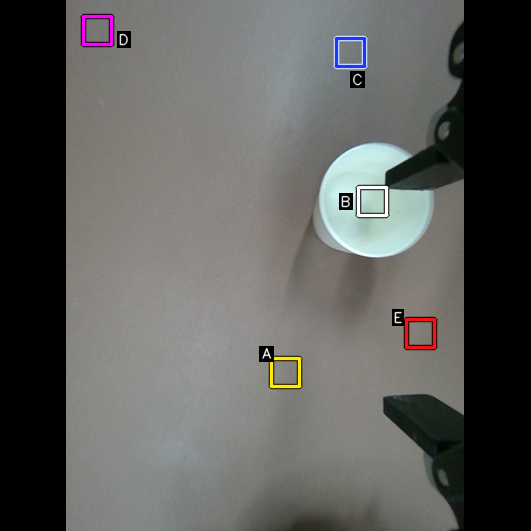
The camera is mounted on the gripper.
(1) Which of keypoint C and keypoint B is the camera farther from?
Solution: It would be keypoint C.
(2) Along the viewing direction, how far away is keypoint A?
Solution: 12 inches from the camera.
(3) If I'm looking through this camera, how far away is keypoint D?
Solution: It's 12 inches away.
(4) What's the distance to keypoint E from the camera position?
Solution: Maybe 12 inches.
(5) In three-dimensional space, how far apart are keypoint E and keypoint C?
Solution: It comes to 10 inches.
